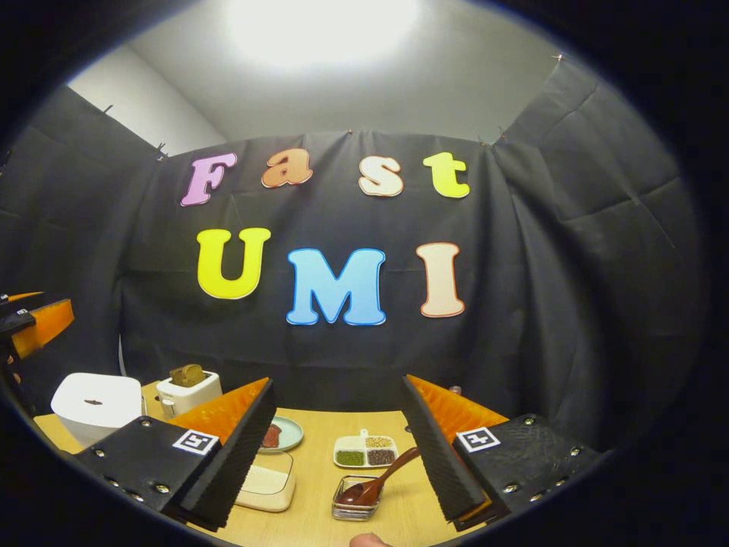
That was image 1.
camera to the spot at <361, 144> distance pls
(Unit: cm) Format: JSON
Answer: {"answer_cm": 99.9}
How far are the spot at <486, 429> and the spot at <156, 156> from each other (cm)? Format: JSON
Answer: {"answer_cm": 181.7}
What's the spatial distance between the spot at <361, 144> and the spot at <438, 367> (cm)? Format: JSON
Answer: {"answer_cm": 112.5}
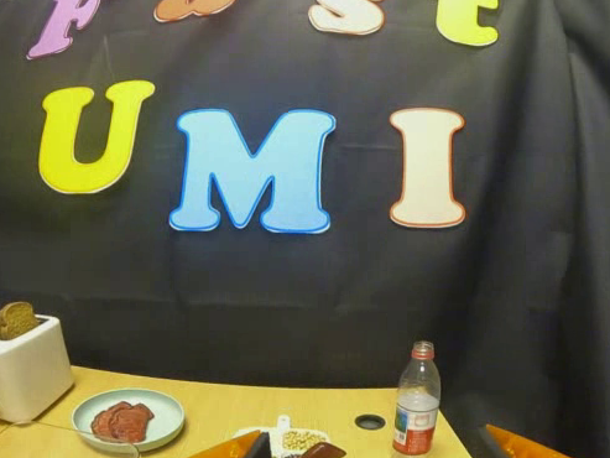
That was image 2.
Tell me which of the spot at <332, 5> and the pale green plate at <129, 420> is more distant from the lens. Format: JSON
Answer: {"answer": "spot at <332, 5>"}
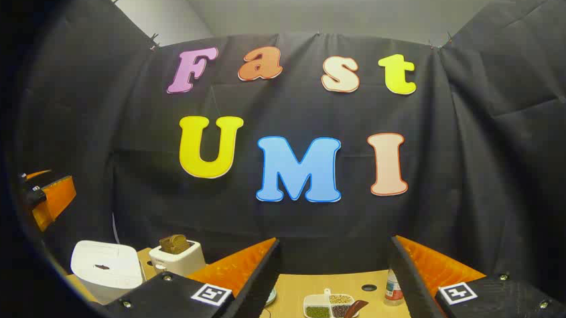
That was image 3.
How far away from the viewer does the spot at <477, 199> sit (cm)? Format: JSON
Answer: {"answer_cm": 54.5}
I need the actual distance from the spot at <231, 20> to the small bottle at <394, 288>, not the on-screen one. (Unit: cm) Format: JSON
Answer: {"answer_cm": 314.6}
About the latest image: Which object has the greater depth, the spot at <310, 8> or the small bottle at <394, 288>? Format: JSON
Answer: {"answer": "spot at <310, 8>"}
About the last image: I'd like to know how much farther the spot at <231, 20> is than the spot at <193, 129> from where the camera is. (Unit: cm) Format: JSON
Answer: {"answer_cm": 120.1}
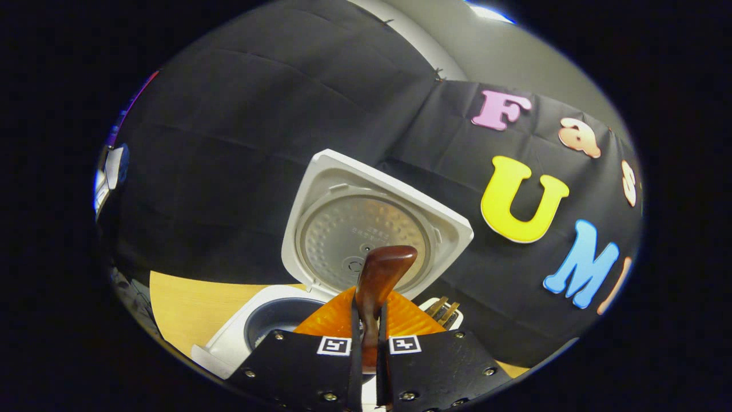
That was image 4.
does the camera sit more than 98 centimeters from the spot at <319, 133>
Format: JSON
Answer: {"answer": false}
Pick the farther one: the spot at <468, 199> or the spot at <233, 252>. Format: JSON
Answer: {"answer": "spot at <233, 252>"}
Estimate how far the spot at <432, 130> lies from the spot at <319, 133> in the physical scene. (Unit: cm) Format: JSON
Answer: {"answer_cm": 56.4}
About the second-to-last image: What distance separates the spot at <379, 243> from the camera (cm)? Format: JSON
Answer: {"answer_cm": 80.3}
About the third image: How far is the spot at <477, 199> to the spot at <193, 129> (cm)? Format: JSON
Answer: {"answer_cm": 127.9}
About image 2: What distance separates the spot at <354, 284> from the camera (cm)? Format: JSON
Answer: {"answer_cm": 84.5}
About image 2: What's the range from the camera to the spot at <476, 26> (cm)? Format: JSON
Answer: {"answer_cm": 84.1}
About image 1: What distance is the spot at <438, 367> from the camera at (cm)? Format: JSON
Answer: {"answer_cm": 81.8}
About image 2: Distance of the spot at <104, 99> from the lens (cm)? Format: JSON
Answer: {"answer_cm": 86.7}
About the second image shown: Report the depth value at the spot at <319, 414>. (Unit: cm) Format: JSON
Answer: {"answer_cm": 66.9}
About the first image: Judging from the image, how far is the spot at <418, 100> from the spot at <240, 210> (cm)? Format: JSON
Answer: {"answer_cm": 196.4}
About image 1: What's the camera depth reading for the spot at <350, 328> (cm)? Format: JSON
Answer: {"answer_cm": 83.9}
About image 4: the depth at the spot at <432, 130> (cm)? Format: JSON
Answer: {"answer_cm": 80.8}
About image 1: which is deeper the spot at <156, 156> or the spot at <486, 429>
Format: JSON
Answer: {"answer": "spot at <156, 156>"}
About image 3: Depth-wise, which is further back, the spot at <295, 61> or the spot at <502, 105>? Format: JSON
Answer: {"answer": "spot at <295, 61>"}
